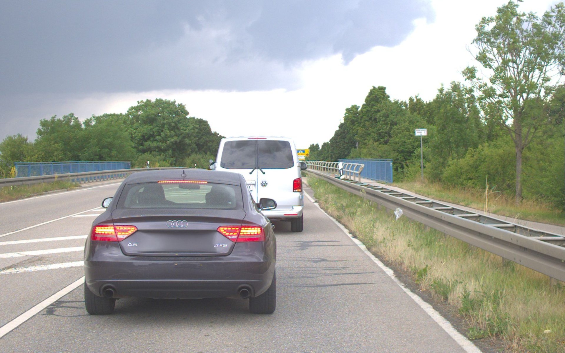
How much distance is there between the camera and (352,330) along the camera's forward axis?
29.6ft

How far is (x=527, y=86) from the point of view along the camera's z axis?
29.8 meters

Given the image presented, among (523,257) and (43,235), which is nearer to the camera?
(523,257)

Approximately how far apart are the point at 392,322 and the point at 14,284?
16.8 ft

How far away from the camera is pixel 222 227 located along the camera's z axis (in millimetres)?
8899

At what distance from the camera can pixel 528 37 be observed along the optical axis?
102ft

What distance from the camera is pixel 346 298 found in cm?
1111

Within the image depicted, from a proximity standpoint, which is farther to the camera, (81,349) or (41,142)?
(41,142)

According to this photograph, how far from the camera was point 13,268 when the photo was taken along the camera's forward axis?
14.1m

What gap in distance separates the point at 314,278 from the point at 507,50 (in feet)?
60.1

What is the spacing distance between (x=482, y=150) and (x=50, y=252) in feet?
86.8

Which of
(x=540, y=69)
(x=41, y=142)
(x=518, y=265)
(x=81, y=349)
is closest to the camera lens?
(x=81, y=349)

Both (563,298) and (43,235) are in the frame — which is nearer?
(563,298)

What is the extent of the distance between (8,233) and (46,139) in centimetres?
5831

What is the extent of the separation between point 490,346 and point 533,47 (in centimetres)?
2500

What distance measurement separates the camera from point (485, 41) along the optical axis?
1237 inches

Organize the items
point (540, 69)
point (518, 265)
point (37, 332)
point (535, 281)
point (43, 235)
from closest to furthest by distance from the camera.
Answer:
point (37, 332)
point (535, 281)
point (518, 265)
point (43, 235)
point (540, 69)

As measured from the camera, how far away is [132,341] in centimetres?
850

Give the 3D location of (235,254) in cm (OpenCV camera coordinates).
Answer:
(-40, 72, 885)

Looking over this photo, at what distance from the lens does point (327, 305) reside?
10.8 metres

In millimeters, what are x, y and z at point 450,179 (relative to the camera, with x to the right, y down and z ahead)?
(7417, 298, 44037)

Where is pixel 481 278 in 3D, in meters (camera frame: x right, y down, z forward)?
(2.22, 1.15, 11.14)

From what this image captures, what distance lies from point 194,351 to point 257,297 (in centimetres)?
125
